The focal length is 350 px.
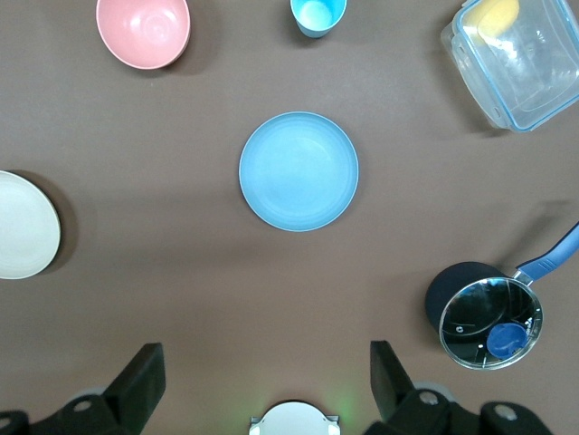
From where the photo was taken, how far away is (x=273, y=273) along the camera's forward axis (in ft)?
2.13

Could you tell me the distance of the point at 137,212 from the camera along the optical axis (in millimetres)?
624

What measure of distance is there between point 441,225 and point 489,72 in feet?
0.84

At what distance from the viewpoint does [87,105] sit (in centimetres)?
58.5

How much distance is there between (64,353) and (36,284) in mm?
152

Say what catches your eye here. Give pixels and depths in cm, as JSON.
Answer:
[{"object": "blue plate", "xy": [298, 170], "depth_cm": 60.5}]

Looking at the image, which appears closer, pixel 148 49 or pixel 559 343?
pixel 148 49

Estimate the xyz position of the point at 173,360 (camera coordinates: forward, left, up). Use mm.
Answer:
(690, 235, -280)

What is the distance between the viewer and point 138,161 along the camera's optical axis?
60.5 centimetres

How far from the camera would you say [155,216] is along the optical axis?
626 mm

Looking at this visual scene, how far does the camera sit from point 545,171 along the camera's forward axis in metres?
0.60

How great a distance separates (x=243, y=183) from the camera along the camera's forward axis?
59.8cm

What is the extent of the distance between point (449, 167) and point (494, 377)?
1.427ft

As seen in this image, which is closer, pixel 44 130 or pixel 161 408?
pixel 44 130

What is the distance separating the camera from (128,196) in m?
0.62

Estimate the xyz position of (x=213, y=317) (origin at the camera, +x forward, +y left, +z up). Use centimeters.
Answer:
(66.8, 14.9, -18.8)

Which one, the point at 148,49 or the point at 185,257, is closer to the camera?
the point at 148,49

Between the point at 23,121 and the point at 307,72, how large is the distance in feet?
1.60
